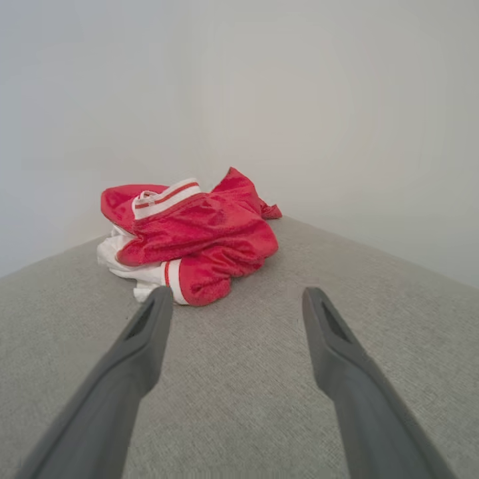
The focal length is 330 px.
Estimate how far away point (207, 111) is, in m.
0.78
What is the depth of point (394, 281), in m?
0.31
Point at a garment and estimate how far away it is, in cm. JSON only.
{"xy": [191, 240], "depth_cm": 29.0}
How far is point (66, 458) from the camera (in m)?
0.06
